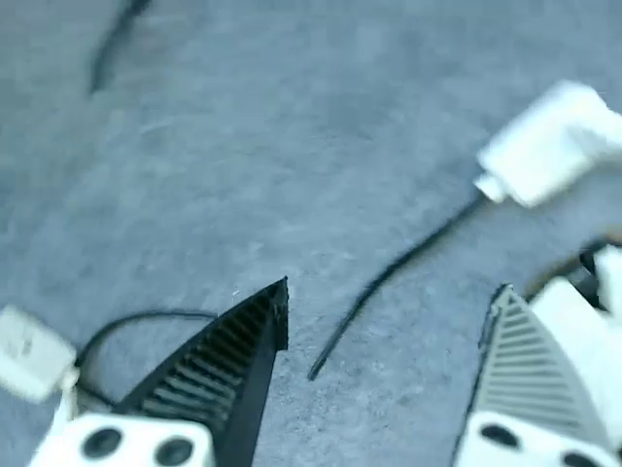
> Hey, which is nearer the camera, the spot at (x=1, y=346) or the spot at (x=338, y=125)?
The spot at (x=338, y=125).
